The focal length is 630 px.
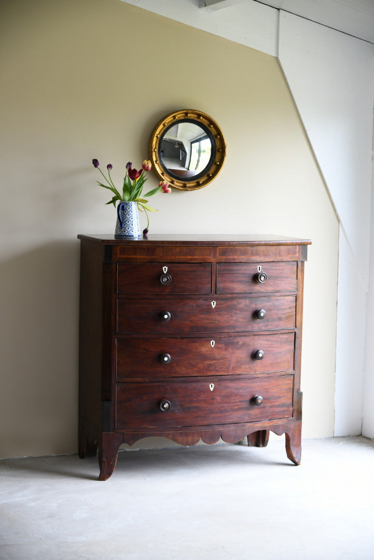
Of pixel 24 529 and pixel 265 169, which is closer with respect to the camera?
pixel 24 529

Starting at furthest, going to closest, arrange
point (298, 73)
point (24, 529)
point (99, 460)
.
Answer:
point (298, 73) → point (99, 460) → point (24, 529)

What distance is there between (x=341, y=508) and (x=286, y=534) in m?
0.39

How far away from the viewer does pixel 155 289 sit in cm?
286

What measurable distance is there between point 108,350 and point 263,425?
2.85 feet

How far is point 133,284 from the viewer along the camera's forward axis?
9.31 feet

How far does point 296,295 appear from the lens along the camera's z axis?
3115mm

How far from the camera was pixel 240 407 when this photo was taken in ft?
9.91

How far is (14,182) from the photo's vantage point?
3.12 metres

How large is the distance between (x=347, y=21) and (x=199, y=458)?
2524mm

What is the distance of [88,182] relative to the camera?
3.24m

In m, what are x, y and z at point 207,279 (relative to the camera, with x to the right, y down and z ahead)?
(0.09, 0.00, 2.92)

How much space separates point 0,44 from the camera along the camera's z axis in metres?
3.04

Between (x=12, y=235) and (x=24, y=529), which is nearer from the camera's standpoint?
(x=24, y=529)

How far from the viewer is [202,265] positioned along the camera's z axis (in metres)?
2.90

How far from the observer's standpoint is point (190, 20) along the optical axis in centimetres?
334

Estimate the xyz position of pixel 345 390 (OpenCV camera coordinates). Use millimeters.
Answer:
(960, 670, 3781)

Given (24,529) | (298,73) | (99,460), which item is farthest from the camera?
(298,73)

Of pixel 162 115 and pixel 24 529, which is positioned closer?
pixel 24 529

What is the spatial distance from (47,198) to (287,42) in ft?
5.27

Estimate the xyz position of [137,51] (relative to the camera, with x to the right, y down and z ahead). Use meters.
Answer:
(-0.26, -1.19, 3.27)

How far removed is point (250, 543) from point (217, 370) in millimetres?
833

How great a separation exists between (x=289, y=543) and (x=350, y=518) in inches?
14.7
